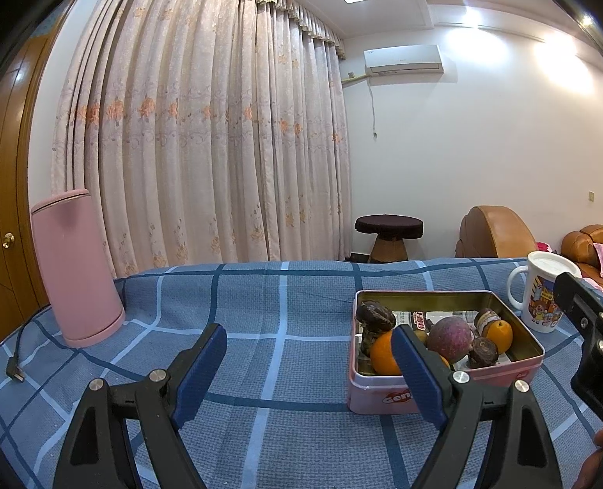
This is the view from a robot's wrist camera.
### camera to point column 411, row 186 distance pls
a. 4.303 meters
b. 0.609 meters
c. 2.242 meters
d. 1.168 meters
c

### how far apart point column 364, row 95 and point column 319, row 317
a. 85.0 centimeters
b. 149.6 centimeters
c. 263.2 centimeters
c

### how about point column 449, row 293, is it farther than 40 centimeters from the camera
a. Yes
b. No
b

